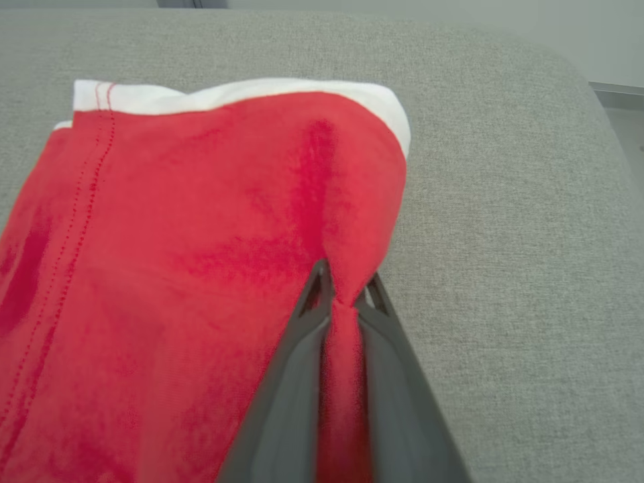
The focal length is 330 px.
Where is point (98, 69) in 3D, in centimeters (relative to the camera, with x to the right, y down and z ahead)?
(-11.8, -9.1, 17.3)

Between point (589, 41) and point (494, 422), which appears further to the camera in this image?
point (589, 41)

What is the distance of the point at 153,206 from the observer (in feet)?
0.46

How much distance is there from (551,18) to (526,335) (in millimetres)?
588

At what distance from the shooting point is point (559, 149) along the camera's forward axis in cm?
18.4

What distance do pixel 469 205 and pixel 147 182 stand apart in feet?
0.50

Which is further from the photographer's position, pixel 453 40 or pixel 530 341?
pixel 453 40

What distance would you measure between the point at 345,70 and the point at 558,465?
21.6cm

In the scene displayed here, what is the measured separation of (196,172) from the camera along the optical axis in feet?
0.47

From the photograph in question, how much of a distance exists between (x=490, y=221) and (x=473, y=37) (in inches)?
5.33

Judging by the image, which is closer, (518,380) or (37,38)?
(518,380)

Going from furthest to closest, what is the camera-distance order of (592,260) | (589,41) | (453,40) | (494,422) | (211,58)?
(589,41) → (453,40) → (211,58) → (592,260) → (494,422)

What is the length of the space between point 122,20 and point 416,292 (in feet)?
0.73

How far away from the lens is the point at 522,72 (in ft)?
0.67

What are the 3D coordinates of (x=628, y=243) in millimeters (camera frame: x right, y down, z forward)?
(160, 1, 164)

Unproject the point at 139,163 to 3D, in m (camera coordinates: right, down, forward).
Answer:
(-0.080, -0.034, 0.147)

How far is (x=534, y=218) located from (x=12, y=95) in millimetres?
273

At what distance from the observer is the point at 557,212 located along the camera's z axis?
0.556 ft

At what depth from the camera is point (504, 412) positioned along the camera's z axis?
0.14 meters

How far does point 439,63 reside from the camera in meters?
0.20

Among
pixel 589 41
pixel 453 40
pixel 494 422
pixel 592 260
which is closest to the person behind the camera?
pixel 494 422

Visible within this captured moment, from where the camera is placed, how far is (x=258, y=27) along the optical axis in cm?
19.6

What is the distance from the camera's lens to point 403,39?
206 millimetres
